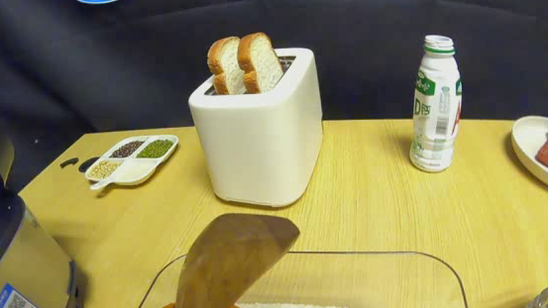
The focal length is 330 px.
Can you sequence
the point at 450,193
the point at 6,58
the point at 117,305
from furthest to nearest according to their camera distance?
the point at 6,58
the point at 450,193
the point at 117,305

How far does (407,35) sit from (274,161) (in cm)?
44.5

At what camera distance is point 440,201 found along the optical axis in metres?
0.37

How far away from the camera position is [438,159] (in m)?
0.41

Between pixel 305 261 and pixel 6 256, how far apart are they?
0.28 m

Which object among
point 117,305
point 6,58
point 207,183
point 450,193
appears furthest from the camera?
point 6,58

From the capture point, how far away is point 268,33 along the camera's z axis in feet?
1.94

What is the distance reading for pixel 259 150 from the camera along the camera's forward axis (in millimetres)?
348

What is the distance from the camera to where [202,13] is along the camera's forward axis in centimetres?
57.2

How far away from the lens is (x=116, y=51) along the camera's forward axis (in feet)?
2.03

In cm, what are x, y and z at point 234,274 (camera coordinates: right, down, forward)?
(-1.2, 4.7, 10.1)

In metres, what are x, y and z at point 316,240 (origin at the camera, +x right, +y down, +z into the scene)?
(0.051, 0.108, 0.344)

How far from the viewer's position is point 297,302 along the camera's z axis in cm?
27.1

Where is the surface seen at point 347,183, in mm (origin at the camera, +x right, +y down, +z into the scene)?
(103, 45, 430)

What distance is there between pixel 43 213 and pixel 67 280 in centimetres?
28.5

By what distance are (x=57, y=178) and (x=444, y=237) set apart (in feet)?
2.16

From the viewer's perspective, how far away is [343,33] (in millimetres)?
578

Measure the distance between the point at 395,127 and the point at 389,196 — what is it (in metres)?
0.21

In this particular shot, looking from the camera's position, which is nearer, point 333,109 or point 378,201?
point 378,201

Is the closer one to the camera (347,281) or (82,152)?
(347,281)

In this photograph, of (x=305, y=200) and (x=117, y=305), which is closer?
(x=117, y=305)

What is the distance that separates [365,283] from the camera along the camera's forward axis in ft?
0.93

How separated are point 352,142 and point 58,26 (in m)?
0.69
